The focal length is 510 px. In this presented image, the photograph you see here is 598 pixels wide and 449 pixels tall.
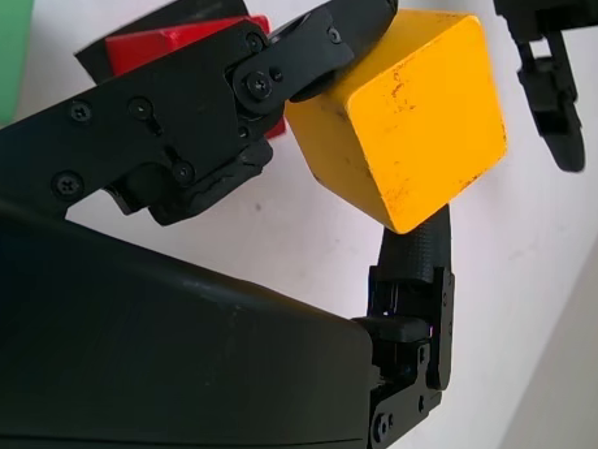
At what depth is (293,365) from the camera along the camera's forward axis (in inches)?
3.10

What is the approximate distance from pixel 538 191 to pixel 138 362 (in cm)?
56.1

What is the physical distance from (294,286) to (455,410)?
28.1 centimetres

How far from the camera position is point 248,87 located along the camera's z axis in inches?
3.50

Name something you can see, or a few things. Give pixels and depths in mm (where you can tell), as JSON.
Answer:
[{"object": "red block", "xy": [165, 39], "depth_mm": 170}, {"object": "yellow block", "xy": [406, 113]}]

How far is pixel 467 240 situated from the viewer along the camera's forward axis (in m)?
0.45

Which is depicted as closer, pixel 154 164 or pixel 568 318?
pixel 154 164

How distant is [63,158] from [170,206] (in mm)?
21

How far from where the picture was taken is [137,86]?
7.9cm

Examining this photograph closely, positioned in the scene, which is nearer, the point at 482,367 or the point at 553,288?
the point at 482,367

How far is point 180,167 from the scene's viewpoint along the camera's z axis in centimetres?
8.4

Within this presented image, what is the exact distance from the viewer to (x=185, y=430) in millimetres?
66

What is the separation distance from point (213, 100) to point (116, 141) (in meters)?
0.02

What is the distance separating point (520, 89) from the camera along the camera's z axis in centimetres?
47.2

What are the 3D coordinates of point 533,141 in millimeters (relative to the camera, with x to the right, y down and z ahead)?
(244, -86, 512)

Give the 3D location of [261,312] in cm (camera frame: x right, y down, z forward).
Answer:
(-0.5, 1.2, 7.4)

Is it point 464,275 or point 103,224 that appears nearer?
point 103,224

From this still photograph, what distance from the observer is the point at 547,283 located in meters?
0.62
